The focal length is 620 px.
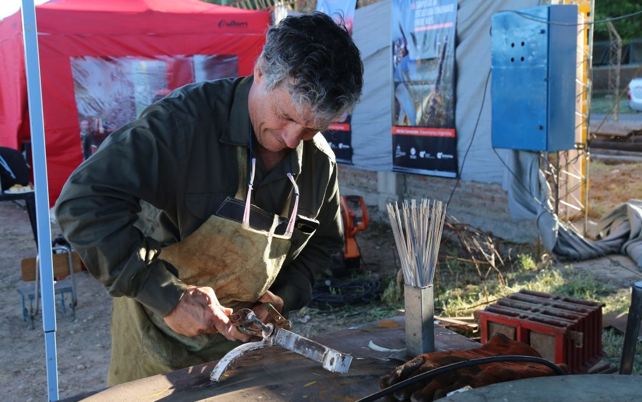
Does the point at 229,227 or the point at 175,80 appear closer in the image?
the point at 229,227

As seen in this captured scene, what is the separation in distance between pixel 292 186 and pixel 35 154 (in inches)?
46.0

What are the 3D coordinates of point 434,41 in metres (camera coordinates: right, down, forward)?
(1.25, -1.75, 6.76)

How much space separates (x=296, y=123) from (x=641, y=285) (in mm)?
1849

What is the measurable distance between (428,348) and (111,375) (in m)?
1.17

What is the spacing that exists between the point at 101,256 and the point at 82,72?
5.54m

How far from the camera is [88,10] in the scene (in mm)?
6418

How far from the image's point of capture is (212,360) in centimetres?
212

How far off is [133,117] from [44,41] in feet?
4.22

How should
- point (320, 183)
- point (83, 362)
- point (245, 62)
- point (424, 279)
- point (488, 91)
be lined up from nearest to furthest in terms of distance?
point (424, 279)
point (320, 183)
point (83, 362)
point (488, 91)
point (245, 62)

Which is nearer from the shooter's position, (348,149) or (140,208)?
(140,208)

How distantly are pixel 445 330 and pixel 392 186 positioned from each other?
590cm

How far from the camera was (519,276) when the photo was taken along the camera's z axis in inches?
225

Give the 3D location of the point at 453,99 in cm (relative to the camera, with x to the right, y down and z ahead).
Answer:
(143, -109, 667)

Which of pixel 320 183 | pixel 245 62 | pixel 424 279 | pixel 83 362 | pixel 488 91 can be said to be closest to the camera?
pixel 424 279

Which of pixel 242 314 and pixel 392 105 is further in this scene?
pixel 392 105

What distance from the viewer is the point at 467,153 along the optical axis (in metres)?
6.64

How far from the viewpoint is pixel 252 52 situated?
7418mm

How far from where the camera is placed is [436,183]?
23.8ft

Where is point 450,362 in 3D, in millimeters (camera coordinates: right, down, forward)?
(322, 401, 1533)

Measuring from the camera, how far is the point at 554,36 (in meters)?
5.33

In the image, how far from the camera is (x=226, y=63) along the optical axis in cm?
732

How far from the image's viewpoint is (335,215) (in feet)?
7.44
